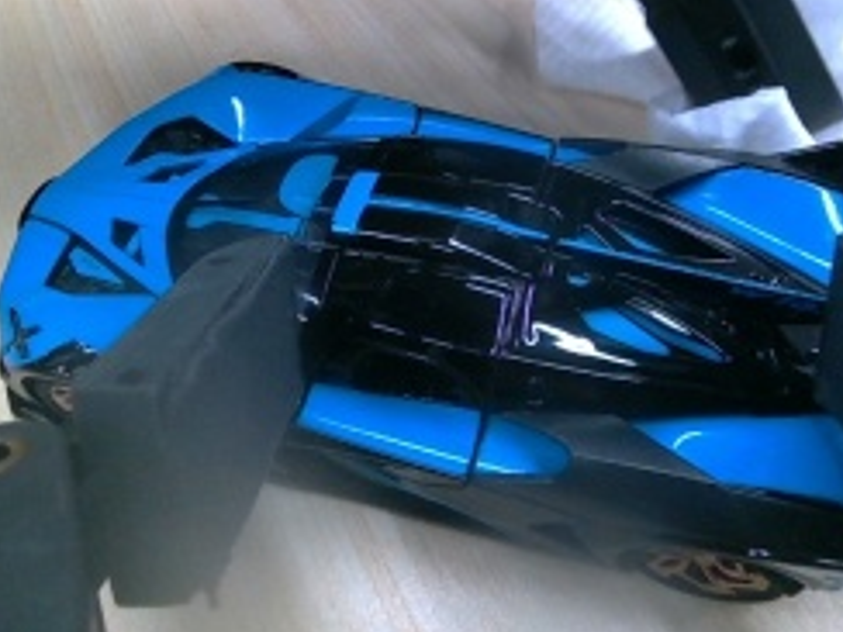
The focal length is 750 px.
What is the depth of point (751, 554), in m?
0.091
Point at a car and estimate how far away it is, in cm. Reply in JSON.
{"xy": [557, 316], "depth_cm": 10.0}
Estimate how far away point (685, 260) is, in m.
0.107
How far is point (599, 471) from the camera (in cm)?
9.5
